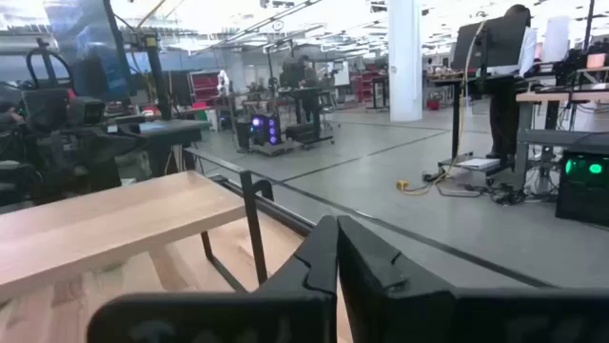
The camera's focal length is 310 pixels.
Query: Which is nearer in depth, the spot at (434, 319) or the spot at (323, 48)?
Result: spot at (434, 319)
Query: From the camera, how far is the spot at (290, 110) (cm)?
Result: 506
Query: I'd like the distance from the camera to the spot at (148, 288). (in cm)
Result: 43
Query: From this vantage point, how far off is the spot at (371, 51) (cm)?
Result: 585
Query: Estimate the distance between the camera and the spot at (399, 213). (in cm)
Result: 248
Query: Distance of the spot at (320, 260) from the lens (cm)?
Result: 7
